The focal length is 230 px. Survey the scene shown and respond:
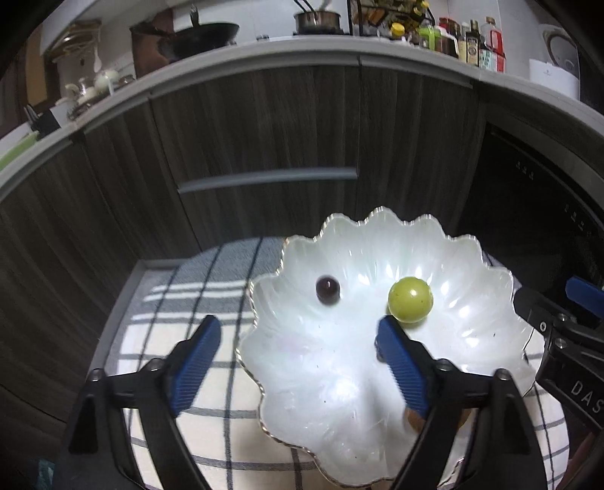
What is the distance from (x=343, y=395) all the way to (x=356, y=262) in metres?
0.152

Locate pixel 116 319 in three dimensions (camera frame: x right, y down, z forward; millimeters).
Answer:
(-797, 274, 758)

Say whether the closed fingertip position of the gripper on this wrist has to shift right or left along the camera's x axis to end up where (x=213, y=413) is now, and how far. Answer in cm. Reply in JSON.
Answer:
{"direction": "left", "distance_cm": 8.3}

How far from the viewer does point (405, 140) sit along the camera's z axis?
55.7cm

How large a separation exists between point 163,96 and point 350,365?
75.5 cm

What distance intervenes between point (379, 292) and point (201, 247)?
784 millimetres

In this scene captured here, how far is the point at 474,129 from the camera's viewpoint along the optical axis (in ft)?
1.590

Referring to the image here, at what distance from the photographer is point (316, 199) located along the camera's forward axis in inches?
28.14

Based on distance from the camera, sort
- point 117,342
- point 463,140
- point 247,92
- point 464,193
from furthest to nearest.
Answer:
point 117,342, point 464,193, point 463,140, point 247,92

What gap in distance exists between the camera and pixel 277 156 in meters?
0.623

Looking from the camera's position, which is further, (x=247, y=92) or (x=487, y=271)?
(x=247, y=92)

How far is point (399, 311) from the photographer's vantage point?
0.210 meters

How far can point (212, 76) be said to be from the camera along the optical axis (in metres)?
0.440

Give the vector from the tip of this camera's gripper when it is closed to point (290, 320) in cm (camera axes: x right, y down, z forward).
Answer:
(-0.8, 2.8, 9.2)

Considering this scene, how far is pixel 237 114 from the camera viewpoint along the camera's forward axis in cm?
52.6

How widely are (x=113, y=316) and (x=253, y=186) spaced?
811 mm

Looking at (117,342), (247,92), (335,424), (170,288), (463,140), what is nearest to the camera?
(335,424)

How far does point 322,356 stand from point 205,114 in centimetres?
64.4

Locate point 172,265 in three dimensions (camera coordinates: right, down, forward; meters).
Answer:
(-0.588, 0.042, 0.966)

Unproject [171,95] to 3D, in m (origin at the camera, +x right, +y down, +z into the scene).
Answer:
(-0.358, -0.452, 0.461)

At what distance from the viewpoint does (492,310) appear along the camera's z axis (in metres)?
0.188

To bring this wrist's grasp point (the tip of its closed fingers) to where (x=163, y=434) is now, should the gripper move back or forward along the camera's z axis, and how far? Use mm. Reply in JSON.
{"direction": "back", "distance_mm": 91}

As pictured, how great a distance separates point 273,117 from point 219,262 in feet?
1.426

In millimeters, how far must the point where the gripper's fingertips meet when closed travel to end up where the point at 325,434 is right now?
109

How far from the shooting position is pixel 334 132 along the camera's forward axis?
0.565m

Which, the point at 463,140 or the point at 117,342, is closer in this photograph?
the point at 463,140

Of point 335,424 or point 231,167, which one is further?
point 231,167
